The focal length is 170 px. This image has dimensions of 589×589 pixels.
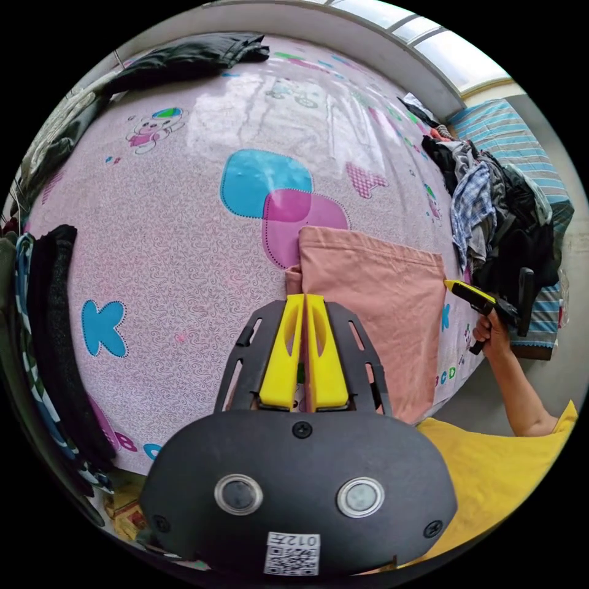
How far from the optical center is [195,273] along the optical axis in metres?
0.175

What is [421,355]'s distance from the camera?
0.939ft

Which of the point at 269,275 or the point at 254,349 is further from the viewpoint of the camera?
the point at 269,275

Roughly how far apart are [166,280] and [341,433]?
0.211 m

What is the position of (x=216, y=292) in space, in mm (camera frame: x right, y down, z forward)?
(-90, -7, 183)

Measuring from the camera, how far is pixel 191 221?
6.75 inches

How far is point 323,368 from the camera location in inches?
2.91

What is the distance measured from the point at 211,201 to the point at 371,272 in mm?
251

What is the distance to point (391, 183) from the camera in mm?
293

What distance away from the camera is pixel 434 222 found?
1.169ft

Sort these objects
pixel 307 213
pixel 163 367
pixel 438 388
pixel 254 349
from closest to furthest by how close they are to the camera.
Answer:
pixel 254 349
pixel 163 367
pixel 307 213
pixel 438 388

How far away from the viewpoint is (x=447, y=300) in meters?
0.376

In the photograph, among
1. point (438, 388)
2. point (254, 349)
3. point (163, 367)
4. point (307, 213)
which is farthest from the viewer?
point (438, 388)

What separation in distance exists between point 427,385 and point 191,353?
1.597ft

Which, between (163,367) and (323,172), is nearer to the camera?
(163,367)

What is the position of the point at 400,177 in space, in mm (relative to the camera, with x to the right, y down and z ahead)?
(258, -300, 313)

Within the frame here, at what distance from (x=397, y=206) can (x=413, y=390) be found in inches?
15.21

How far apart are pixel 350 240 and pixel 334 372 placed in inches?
8.64

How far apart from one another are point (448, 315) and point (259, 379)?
0.546 meters

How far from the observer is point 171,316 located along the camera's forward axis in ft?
0.541

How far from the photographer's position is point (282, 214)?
21.0 cm

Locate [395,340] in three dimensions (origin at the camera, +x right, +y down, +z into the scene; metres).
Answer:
(0.176, 0.074, 0.271)
